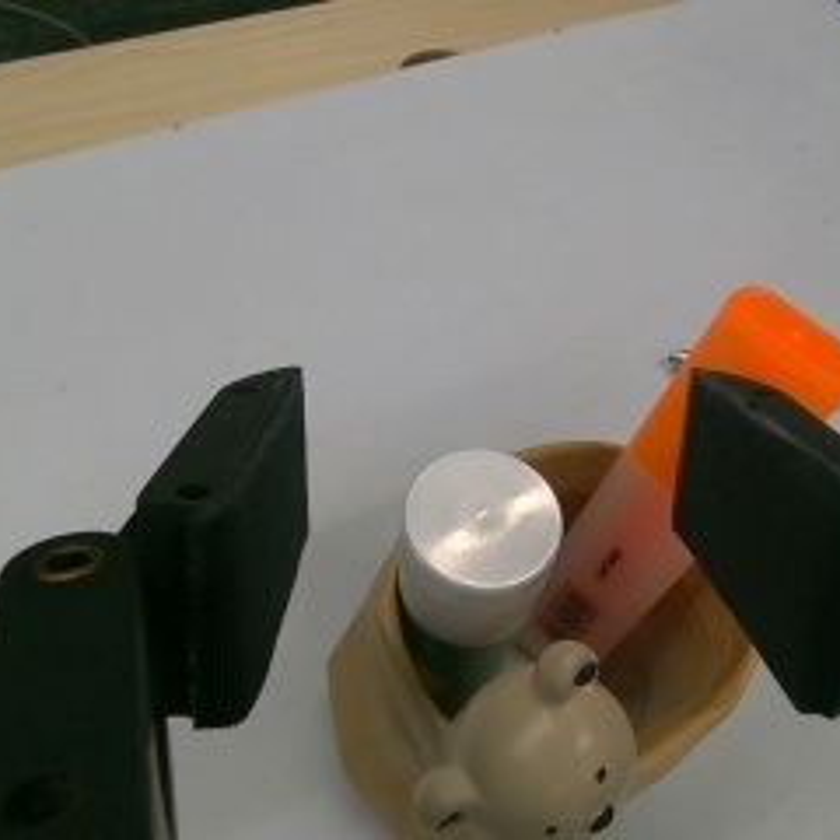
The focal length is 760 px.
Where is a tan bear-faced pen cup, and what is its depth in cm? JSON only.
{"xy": [677, 670], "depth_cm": 17.0}
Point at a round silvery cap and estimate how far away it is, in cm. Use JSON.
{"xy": [484, 516], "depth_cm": 12.1}
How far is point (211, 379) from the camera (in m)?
0.25
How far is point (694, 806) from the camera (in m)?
0.20
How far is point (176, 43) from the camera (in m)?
0.38
